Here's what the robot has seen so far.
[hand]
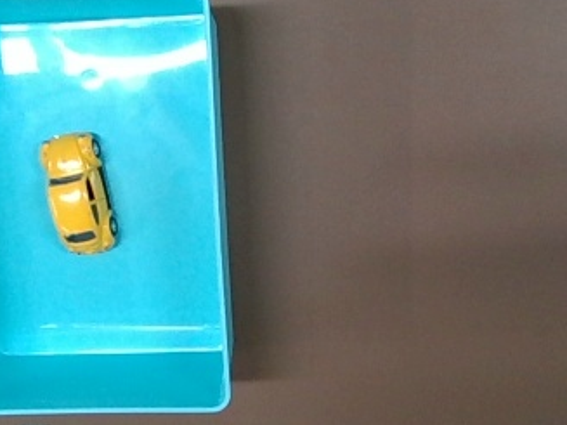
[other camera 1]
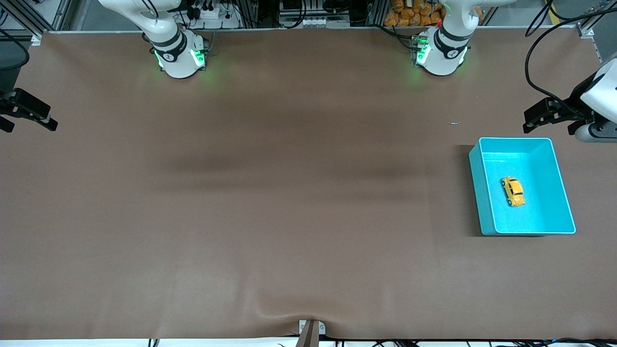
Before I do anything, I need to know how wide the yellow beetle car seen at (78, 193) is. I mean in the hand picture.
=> 4.7 centimetres
